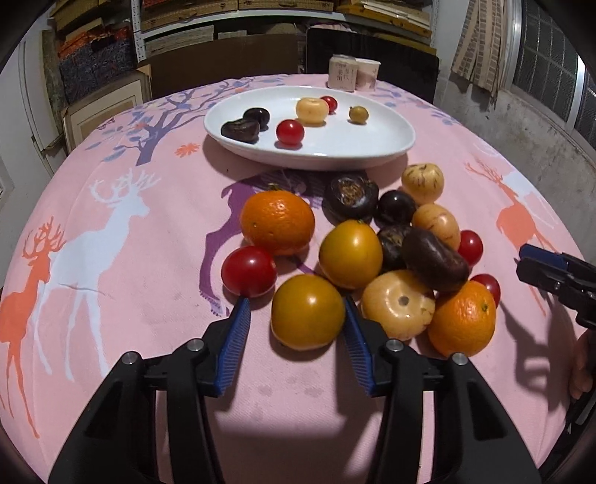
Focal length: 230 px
Would it be false to say the yellow tomato at <307, 311> is to the right of the pale round fruit at <399, 305> from the camera's view? Return JSON. -> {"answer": "yes"}
Suppose the yellow tomato at <307, 311> stays put and the pale round fruit at <399, 305> is blown away from it. Would the pale round fruit at <399, 305> drift to the right in the photo? Return JSON. -> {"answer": "yes"}
